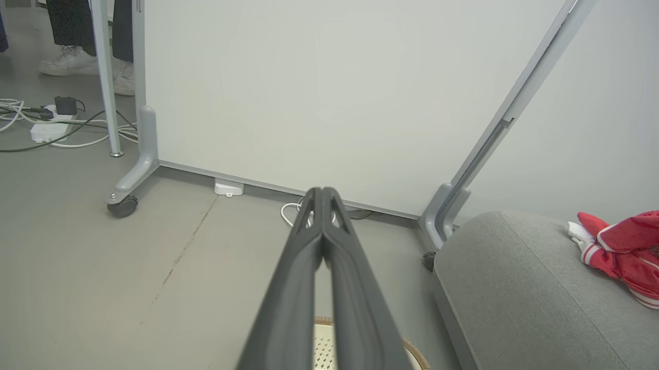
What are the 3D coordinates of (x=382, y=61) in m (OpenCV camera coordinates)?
(0.133, -0.303, 0.648)

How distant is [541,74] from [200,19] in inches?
35.78

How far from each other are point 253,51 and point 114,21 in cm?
105.1

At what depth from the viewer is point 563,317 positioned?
0.372m

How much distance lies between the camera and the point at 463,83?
68.5 cm

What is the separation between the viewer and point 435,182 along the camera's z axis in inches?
33.95

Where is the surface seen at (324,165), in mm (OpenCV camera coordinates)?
(-22, -40, 809)

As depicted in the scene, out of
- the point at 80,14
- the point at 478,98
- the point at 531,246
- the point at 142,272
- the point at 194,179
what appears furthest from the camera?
the point at 80,14

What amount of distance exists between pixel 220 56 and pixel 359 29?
354mm

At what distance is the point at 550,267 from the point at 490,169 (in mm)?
473

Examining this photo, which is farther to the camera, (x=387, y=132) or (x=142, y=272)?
(x=387, y=132)

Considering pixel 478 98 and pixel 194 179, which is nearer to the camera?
pixel 478 98

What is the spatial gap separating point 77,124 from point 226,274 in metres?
0.885

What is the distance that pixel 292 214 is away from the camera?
33.90 inches

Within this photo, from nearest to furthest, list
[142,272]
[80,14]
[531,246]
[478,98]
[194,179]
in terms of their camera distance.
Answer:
[531,246], [142,272], [478,98], [194,179], [80,14]

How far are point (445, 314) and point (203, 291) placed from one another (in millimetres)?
580

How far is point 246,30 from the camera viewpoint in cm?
59.7

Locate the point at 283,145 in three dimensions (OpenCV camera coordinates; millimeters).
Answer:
(-145, -99, 766)

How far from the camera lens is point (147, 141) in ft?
2.376

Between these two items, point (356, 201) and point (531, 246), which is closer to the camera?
point (531, 246)

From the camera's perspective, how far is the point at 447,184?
0.866m

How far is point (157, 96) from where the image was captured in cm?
67.2

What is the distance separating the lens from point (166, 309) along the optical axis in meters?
0.509
